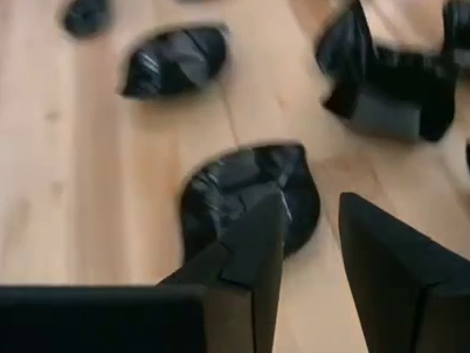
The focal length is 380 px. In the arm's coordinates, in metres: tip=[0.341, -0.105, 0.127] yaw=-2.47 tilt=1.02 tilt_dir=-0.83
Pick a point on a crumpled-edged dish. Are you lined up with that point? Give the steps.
Crumpled-edged dish: pixel (258, 171)
Spot straight below the gripper: (325, 325)
Gap right in the image ≈ -0.035 m
Gap up in the image ≈ 0.086 m
Image right, in the arm's axes = (cos(yaw), sin(yaw)) = (cos(-2.47), sin(-2.47)) = (-0.783, -0.622)
Image up, in the arm's axes = (-sin(yaw), cos(yaw)) = (0.622, -0.783)
Move = gap right × image right + gap up × image up = -0.035 × (-0.783, -0.622) + 0.086 × (0.622, -0.783) = (0.081, -0.046) m
Target = tip + move = (0.341, -0.105) + (0.081, -0.046) = (0.422, -0.151) m
Distance to move = √(0.081² + (-0.046)²) = 0.093 m
Lined up (within 0.02 m)? 0.093 ≥ 0.02, so no
